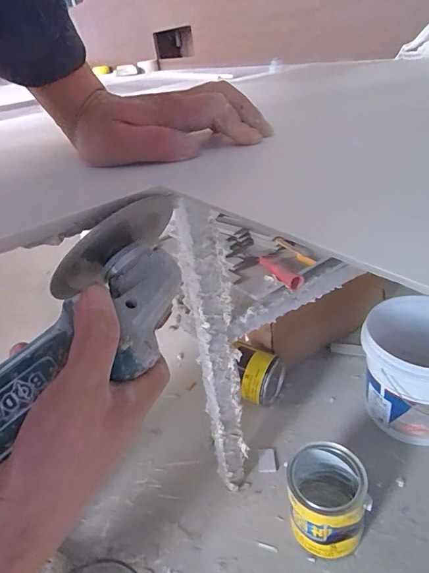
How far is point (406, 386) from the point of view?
0.813 m

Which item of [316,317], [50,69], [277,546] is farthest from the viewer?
[316,317]

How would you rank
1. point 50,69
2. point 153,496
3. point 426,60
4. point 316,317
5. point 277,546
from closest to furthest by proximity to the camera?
point 50,69 → point 426,60 → point 277,546 → point 153,496 → point 316,317

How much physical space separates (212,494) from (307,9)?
1.188 meters

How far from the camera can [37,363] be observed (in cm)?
23.4

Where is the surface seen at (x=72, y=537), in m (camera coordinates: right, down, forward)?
(-0.310, 0.549, 0.852)

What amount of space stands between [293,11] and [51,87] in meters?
0.968

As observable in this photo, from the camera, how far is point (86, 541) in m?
0.845

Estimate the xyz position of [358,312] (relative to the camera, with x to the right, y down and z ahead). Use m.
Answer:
(0.463, 0.084, 1.255)

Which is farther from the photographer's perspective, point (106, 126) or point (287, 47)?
point (287, 47)

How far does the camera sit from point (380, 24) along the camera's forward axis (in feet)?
2.791

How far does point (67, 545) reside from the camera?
2.742 ft

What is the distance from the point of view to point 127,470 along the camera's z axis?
976 mm

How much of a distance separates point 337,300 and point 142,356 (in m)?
1.117

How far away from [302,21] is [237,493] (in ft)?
3.860

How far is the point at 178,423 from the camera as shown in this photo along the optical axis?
1.064 m

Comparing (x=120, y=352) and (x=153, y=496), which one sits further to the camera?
(x=153, y=496)

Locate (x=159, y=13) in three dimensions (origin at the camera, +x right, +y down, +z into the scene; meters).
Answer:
(-0.215, -1.070, 1.528)

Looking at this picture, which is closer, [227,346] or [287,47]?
[227,346]

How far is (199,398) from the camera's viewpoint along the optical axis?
112.8 centimetres

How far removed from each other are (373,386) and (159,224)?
79.6cm

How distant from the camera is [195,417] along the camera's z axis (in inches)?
42.09

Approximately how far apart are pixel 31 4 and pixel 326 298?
1.132 m
